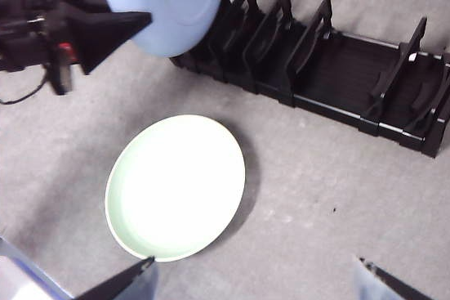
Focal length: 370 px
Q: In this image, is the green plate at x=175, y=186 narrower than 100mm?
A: No
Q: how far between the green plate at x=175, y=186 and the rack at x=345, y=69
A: Best guess: 269mm.
